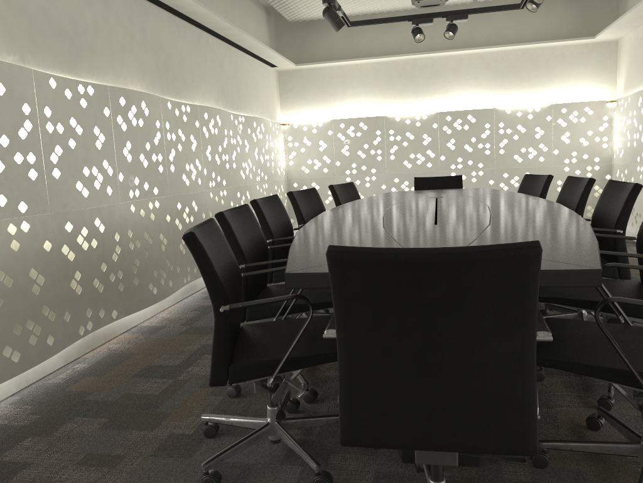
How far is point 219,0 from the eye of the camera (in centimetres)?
486

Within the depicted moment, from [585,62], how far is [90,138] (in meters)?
5.20

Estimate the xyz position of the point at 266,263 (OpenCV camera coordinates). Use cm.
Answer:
(-21, 9, 213)

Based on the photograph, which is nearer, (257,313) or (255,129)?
(257,313)

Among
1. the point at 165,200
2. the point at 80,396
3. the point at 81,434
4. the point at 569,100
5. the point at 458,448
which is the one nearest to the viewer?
the point at 458,448

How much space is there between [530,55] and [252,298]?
16.4 feet

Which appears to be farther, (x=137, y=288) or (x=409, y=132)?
(x=409, y=132)

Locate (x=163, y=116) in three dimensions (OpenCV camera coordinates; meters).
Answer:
(-1.05, -0.83, 3.70)

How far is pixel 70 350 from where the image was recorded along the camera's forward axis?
281cm

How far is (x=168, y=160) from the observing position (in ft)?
12.3

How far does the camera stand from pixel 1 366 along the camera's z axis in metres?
2.27

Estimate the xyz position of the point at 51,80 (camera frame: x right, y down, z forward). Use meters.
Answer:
(-1.32, -0.78, 2.72)

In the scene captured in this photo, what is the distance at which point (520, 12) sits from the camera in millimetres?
5980

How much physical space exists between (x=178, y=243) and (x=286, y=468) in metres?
2.42

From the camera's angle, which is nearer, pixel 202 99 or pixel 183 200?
pixel 183 200

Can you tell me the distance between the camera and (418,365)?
115 centimetres

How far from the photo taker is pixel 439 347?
44.6 inches

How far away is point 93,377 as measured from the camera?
2569 mm

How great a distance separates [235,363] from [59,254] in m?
1.49

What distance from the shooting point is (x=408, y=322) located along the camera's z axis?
113 cm

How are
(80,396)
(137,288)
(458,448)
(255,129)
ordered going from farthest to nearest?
1. (255,129)
2. (137,288)
3. (80,396)
4. (458,448)

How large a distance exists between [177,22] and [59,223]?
2.07 m

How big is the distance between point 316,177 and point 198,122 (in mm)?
2354
